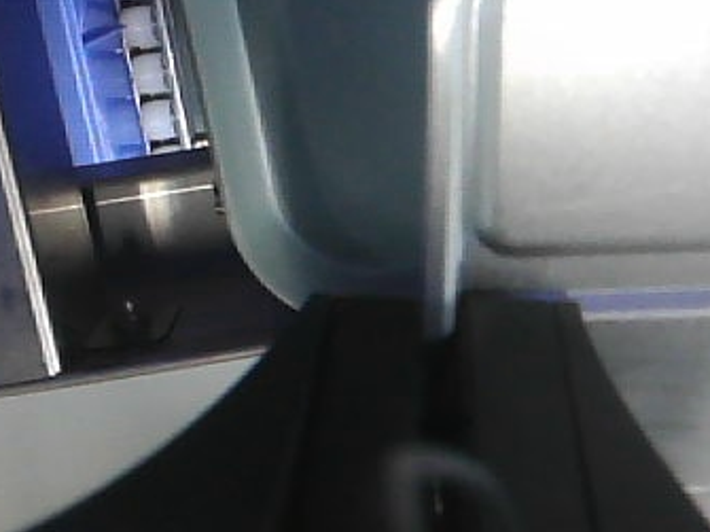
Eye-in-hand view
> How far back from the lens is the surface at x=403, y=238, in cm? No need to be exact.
approximately 24 cm
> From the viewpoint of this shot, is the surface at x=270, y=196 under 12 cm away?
no
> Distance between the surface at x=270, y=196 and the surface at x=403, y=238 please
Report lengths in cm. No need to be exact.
approximately 3 cm
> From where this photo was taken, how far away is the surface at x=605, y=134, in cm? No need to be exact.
approximately 13 cm
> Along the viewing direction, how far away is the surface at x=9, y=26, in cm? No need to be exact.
approximately 25 cm
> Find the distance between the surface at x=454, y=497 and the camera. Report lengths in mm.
approximately 85 mm
